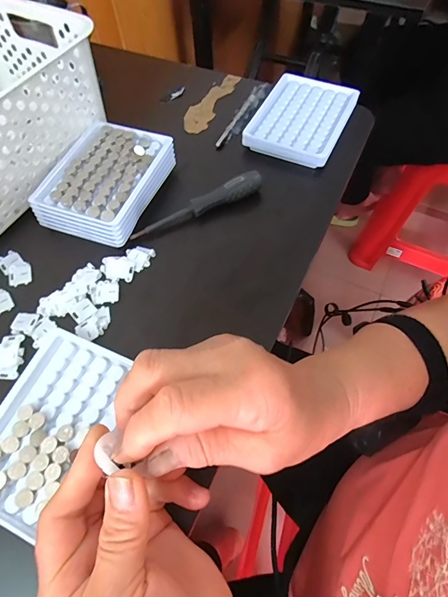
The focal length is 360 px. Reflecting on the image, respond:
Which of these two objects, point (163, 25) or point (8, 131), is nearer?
point (8, 131)

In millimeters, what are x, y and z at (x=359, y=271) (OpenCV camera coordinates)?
(470, -94, 1248)

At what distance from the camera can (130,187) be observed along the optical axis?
0.348 meters

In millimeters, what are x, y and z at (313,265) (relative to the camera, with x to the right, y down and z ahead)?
(314, -114, 1257)

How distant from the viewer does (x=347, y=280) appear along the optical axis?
1251 mm

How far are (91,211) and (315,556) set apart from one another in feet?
1.180

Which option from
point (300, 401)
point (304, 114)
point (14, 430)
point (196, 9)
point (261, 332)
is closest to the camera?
point (300, 401)

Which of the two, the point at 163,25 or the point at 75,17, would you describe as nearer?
the point at 75,17

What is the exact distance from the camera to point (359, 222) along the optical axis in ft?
4.257

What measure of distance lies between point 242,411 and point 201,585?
4.01 inches

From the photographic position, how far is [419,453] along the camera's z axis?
0.883 feet

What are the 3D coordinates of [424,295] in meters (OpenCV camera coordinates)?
(0.375, -0.004, 0.677)

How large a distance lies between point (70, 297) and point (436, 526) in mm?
316

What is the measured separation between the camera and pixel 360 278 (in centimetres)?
124.3

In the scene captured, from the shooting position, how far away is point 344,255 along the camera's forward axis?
125.3 centimetres

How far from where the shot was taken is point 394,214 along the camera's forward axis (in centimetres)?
120.2

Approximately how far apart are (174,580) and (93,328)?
0.195m

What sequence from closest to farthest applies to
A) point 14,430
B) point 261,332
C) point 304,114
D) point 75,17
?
point 14,430 → point 261,332 → point 75,17 → point 304,114

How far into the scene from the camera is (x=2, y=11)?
395mm

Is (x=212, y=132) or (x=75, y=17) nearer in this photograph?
(x=75, y=17)

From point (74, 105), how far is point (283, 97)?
0.241 metres

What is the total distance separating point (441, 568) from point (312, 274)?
3.646 ft

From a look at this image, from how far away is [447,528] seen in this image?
202 millimetres
